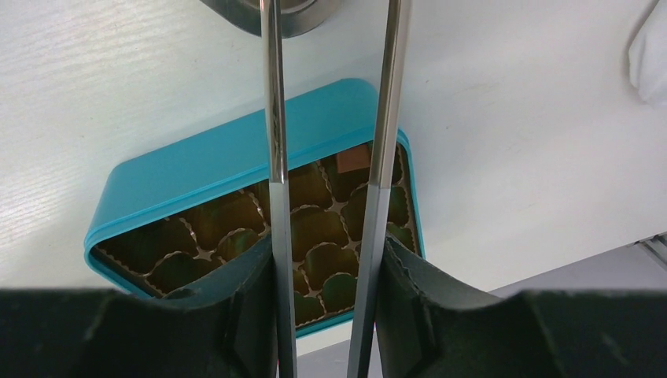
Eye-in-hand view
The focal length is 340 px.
[request] ok so the surface at (514, 162) and the surface at (568, 216), which one is further away from the camera in this shot
[reply] the surface at (568, 216)
[request] Can you tell how far the surface at (41, 235) is from the camera?
[reply] 0.232 m
[request] Does the camera see the surface at (450, 129) at a greater distance than the surface at (469, 305)?
[reply] yes
[request] is the surface at (68, 153) closer than 0.08 m to the camera
[reply] no
[request] Where along the depth axis is the surface at (344, 144), counting from the camera?
[reply] 0.164 m
[request] Checking: how far is the surface at (568, 216) from the surface at (469, 305)?
[reply] 0.392 m
